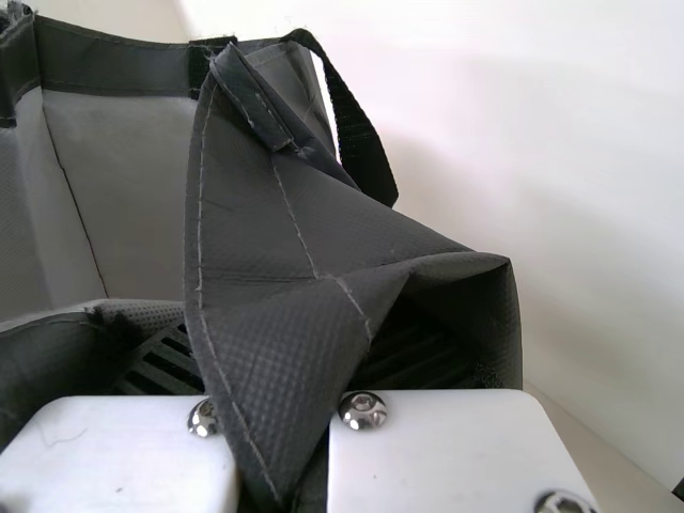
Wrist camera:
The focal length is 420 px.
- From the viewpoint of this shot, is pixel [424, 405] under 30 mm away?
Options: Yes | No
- No
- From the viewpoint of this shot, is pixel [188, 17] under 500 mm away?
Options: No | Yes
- No
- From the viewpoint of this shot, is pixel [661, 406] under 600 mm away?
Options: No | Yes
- Yes
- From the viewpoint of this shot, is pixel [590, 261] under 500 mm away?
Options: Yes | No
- Yes
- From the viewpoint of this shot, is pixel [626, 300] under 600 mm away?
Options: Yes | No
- Yes
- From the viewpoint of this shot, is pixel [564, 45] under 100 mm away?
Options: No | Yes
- No
